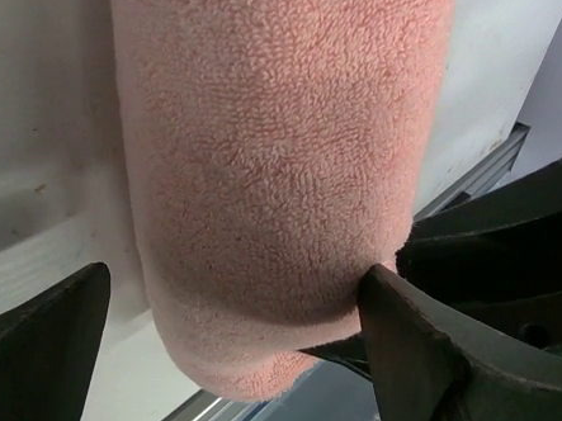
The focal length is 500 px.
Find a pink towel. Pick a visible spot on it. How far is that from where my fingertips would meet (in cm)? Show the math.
Where the fingertips would meet: at (233, 264), depth ≈ 14.8 cm
Pink towel: at (282, 1), depth ≈ 9.2 cm
Forward = object depth - fingertip depth = 9.2 - 14.8 = -5.6 cm
Right of the fingertips ≈ 1.2 cm
Down from the fingertips ≈ -5.8 cm
Total distance = √(forward² + right² + down²) = √((-5.6)² + 1.2² + (-5.8)²) = 8.2 cm
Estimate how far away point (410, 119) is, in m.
0.117
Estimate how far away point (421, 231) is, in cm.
18.4
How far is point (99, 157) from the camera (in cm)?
16.1
